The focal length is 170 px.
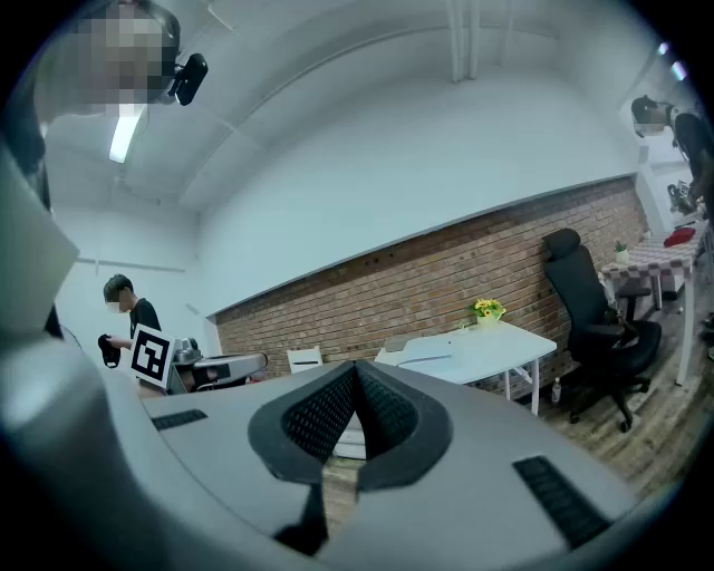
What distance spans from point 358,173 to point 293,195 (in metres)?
0.588

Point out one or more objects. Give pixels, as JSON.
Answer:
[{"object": "folder", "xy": [430, 356]}]

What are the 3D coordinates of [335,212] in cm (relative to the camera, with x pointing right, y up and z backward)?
(-17.0, 50.1, -115.6)

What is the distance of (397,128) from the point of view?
3.311ft

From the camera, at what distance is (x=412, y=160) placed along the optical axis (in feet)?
3.200

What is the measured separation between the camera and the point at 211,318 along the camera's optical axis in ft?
6.174

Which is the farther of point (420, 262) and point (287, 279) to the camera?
point (287, 279)

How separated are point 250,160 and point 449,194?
7.230ft

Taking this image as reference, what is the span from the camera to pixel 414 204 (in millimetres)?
972

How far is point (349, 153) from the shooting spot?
1132mm

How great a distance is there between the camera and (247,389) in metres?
0.064

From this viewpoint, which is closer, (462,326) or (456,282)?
(462,326)

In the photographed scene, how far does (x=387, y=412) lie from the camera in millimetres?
73

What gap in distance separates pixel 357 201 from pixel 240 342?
199.9 cm

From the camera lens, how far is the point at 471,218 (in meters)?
0.894

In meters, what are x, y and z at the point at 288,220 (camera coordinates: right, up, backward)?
(-0.590, 0.518, -1.307)

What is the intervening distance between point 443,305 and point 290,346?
1316 millimetres

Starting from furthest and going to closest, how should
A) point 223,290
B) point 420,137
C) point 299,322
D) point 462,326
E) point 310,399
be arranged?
point 223,290, point 299,322, point 420,137, point 462,326, point 310,399
